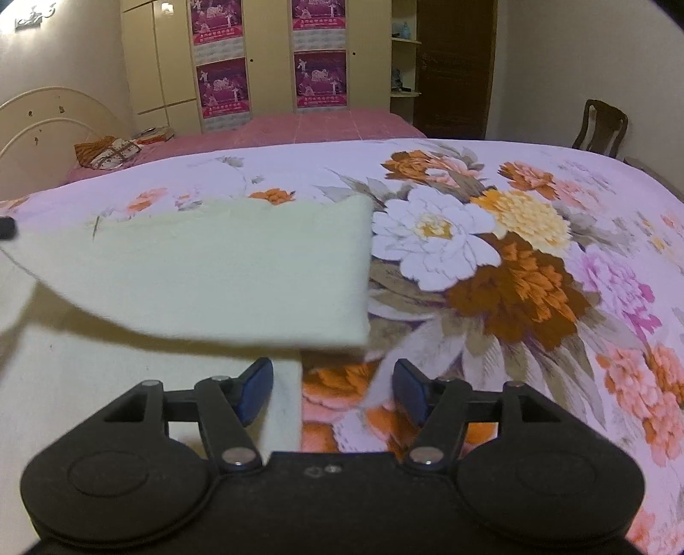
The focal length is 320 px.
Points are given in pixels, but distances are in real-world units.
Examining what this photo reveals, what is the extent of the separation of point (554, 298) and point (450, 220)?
12.1 centimetres

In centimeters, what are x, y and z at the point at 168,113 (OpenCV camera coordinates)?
(-134.5, -142.2, 200.1)

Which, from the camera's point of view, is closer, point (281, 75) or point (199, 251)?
point (199, 251)

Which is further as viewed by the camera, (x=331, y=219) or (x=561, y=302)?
(x=331, y=219)

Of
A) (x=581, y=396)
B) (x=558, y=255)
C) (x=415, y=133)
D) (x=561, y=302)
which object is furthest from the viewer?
(x=415, y=133)

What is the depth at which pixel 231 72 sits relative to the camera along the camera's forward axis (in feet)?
6.177

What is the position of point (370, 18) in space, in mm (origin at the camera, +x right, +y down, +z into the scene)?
(254, -2005, 1696)

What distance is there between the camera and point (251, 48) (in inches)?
69.78

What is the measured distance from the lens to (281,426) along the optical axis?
139 mm

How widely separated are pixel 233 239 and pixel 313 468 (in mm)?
222

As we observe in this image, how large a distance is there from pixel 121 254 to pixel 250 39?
93.14 inches

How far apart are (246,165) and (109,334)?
0.296 m

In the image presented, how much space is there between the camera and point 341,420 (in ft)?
0.476

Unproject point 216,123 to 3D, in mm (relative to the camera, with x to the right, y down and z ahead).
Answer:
(-947, -1320, 2138)

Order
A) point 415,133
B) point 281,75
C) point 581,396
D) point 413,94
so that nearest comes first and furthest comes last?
1. point 581,396
2. point 415,133
3. point 281,75
4. point 413,94

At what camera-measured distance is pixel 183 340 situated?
0.173 metres

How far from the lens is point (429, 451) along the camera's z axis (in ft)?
0.191

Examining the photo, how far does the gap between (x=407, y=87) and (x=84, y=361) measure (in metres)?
3.048

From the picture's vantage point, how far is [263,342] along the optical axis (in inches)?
6.64

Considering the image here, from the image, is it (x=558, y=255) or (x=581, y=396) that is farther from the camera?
(x=558, y=255)

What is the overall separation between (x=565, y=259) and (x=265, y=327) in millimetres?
255

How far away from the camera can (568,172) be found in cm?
38.1

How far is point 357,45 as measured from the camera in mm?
1850
